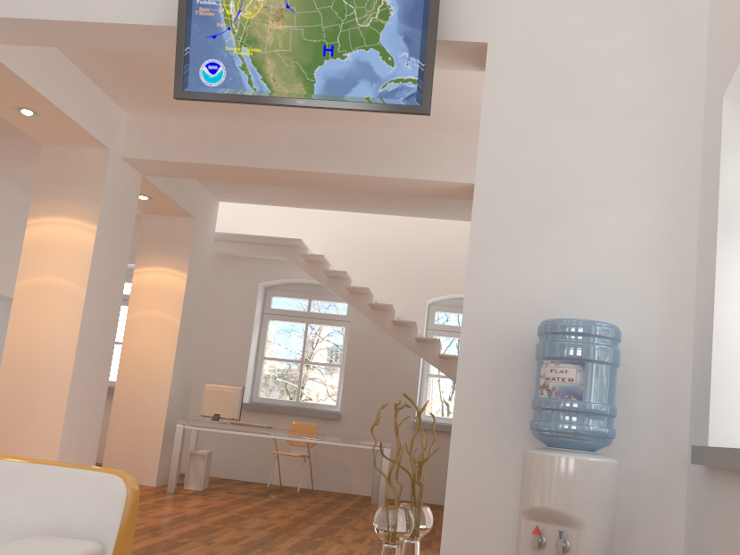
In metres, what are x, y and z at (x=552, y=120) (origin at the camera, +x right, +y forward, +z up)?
(0.95, 4.11, 0.81)

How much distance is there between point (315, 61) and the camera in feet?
13.7

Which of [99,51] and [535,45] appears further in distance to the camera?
[99,51]

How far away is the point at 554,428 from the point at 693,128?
1746 millimetres

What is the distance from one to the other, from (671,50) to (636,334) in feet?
4.91

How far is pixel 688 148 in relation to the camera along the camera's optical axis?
3995 mm

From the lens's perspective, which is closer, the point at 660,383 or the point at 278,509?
the point at 660,383

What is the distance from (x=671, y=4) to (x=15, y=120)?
16.2 ft

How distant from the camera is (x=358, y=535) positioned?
21.4ft

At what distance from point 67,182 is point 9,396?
186 centimetres

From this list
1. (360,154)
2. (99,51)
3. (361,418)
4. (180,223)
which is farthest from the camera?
(361,418)

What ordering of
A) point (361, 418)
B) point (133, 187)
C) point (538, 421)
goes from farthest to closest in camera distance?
point (361, 418)
point (133, 187)
point (538, 421)

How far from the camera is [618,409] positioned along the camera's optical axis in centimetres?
379

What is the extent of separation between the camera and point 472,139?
22.0 feet

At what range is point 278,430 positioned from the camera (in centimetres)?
822

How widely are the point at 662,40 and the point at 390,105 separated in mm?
1451

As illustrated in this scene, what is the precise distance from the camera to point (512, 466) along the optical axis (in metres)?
3.80

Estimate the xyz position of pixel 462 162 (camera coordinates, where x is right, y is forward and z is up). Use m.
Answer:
(0.78, 6.67, 0.96)

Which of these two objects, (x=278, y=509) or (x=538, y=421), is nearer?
(x=538, y=421)

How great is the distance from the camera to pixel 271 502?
820 cm

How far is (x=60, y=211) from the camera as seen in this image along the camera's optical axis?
678cm

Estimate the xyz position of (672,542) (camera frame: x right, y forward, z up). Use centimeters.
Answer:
(141, 365, -124)

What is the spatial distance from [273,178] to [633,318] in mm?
4079
